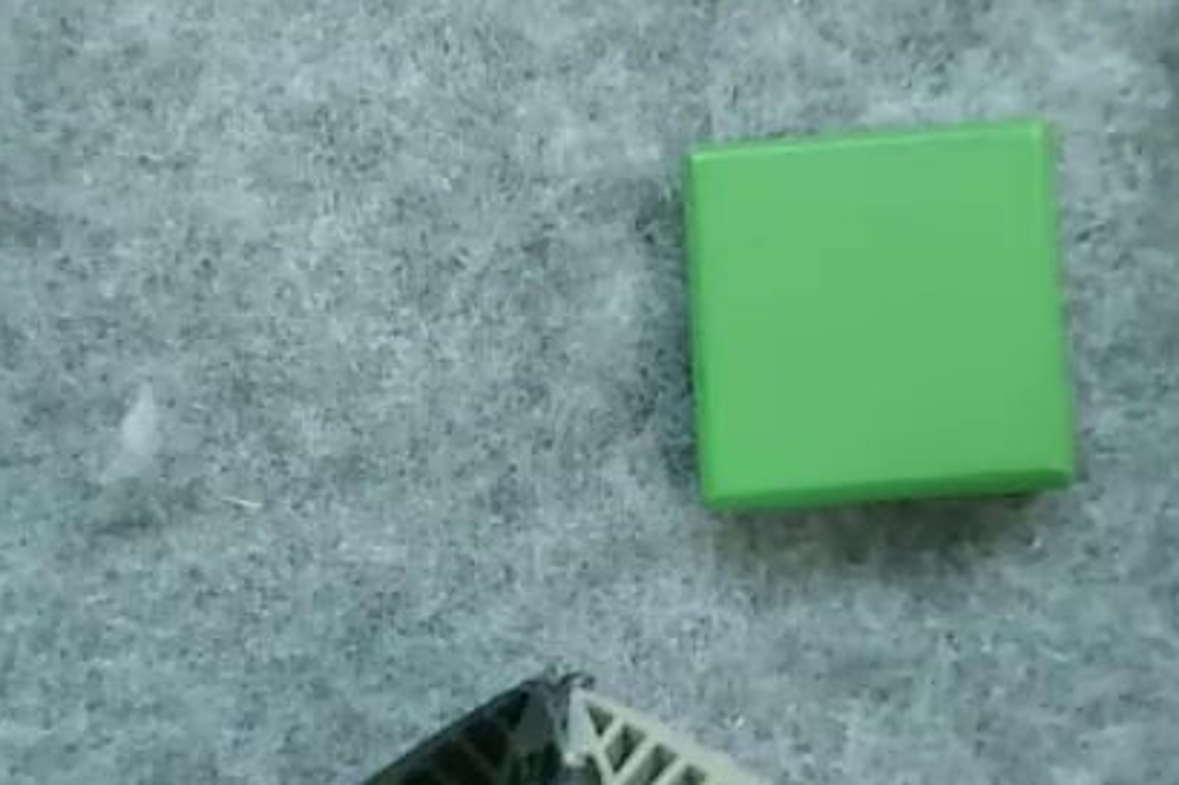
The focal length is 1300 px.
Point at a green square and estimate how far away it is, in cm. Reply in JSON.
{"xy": [881, 357], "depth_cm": 12.2}
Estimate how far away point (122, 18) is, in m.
0.14
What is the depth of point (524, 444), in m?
0.13
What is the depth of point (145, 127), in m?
0.14
